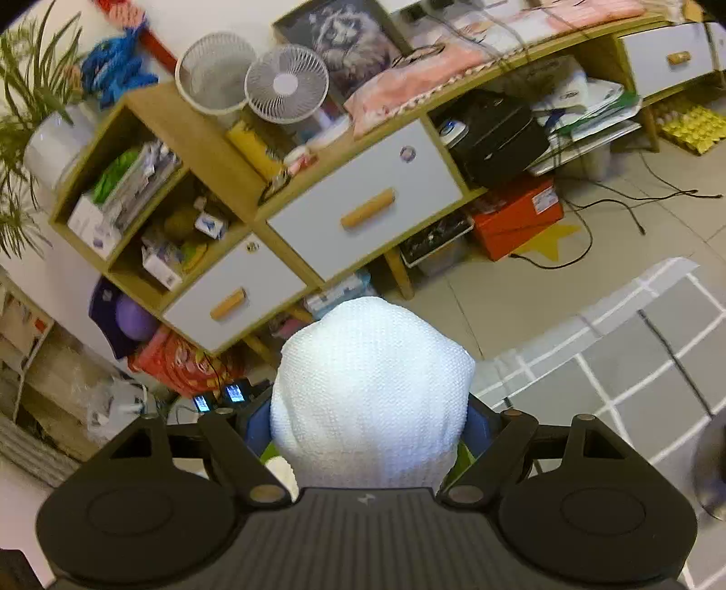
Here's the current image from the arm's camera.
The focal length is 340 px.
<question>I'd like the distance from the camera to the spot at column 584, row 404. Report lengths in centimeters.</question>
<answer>Somewhere near 21.5 centimeters.</answer>
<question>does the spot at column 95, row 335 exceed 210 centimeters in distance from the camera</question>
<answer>nope</answer>
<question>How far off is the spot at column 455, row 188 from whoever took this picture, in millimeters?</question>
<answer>Roughly 652 millimeters from the viewpoint.</answer>
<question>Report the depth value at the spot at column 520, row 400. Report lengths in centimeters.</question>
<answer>Around 25.1 centimeters.</answer>
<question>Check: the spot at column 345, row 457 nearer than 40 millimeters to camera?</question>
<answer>nope</answer>
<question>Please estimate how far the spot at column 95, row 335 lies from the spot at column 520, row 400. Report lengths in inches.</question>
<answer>The distance is about 63.0 inches.</answer>
